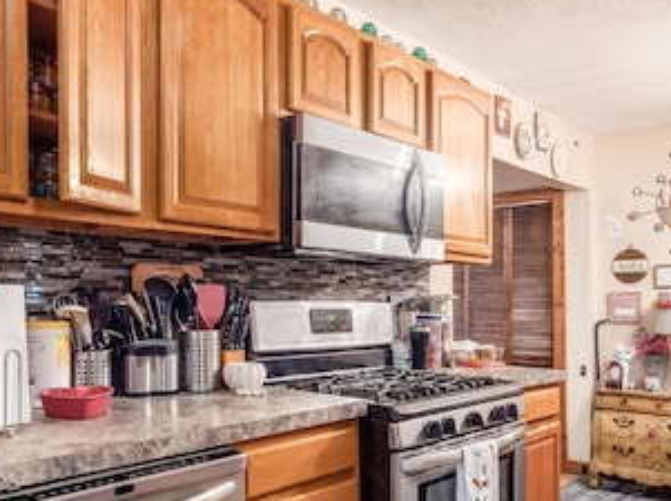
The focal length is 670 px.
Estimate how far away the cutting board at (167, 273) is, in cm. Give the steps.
Endpoints: (130, 283), (202, 270)
True span: about 23.4 cm
Span in the image = sqrt((202 - 130)^2 + (283 - 270)^2) = 73 px
Depth = focal length * true span / span in the image = 670 * 23.4 / 73 = 214.8 cm
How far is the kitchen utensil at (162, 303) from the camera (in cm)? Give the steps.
Endpoints: (159, 275), (160, 338)
True span: about 19.7 cm
Span in the image = sqrt((160 - 159)^2 + (338 - 275)^2) = 63 px
Depth = focal length * true span / span in the image = 670 * 19.7 / 63 = 209.5 cm
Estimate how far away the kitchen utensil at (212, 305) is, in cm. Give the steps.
Endpoints: (211, 283), (211, 329)
True span: about 14.8 cm
Span in the image = 329 - 283 = 46 px
Depth = focal length * true span / span in the image = 670 * 14.8 / 46 = 215.6 cm
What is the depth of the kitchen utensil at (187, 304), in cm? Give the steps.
Endpoints: (185, 272), (185, 329)
True span: about 18.1 cm
Span in the image = 329 - 272 = 57 px
Depth = focal length * true span / span in the image = 670 * 18.1 / 57 = 212.8 cm
